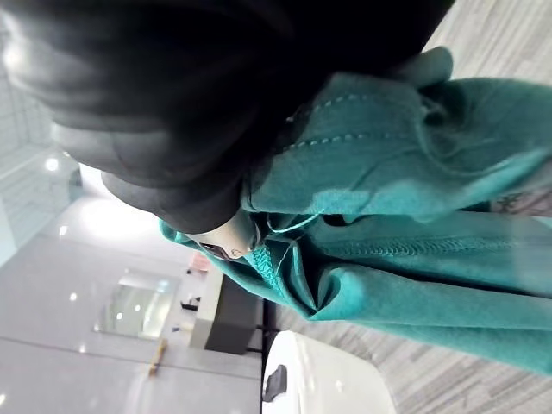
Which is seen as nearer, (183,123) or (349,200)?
(183,123)

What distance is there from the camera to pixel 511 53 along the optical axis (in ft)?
2.41

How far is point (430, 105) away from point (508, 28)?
108.4 cm

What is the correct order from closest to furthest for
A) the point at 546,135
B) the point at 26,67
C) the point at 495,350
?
the point at 26,67 → the point at 546,135 → the point at 495,350

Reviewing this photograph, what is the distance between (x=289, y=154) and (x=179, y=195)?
32mm

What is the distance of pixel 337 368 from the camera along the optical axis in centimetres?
100.5

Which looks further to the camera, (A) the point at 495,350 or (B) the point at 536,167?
(A) the point at 495,350

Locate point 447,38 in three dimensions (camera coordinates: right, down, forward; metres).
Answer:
(0.666, -0.666, 0.962)

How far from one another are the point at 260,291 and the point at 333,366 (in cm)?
107.2

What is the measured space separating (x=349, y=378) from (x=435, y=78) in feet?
3.76

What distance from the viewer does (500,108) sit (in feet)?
0.24

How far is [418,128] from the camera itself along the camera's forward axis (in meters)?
0.07

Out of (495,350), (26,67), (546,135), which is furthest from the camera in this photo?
(495,350)

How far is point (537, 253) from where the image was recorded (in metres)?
0.10

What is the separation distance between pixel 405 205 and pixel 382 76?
0.04 meters

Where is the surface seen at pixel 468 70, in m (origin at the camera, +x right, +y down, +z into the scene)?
(0.664, -0.486, 0.856)

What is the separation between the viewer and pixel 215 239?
8.8 centimetres

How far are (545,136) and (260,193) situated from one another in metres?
0.08

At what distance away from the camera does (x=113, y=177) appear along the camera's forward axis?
0.225 ft

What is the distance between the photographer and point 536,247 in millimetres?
96

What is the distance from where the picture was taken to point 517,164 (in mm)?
74

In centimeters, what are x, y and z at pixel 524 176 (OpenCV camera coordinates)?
(7.4, -1.2, 7.4)

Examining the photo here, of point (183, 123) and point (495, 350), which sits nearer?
point (183, 123)
